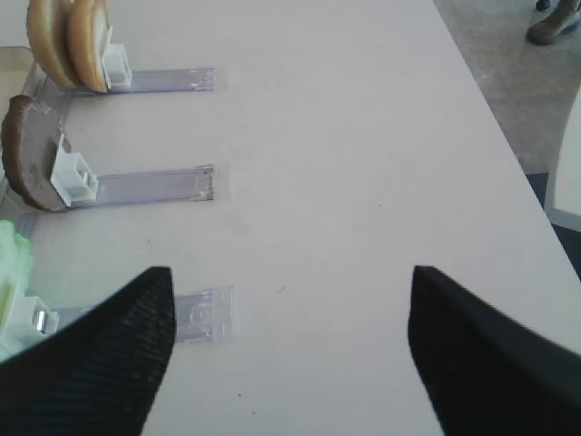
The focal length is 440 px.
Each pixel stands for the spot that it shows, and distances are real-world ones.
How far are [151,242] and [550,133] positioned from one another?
5.943 feet

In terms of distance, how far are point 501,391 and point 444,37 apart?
1.786 ft

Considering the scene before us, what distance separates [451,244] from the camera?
36.7cm

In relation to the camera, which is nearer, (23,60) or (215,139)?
(215,139)

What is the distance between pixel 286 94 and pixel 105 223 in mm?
226

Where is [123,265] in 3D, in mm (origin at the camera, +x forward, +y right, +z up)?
(349, -133, -49)

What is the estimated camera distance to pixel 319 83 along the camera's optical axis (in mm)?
487

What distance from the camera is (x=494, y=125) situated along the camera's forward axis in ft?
1.481

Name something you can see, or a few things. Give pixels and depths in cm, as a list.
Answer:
- racked meat patty (26, 168): 31.5 cm

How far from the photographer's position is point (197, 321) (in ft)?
1.060

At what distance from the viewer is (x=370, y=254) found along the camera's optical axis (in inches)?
14.16

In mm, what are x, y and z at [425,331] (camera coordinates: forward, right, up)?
(110, 33, -31)

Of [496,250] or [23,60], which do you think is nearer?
[496,250]

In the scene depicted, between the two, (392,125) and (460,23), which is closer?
(392,125)

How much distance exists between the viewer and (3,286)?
0.282 meters

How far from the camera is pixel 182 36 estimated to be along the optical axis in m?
0.534

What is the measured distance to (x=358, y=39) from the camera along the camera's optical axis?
538 millimetres

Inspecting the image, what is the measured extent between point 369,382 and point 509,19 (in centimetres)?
245.7
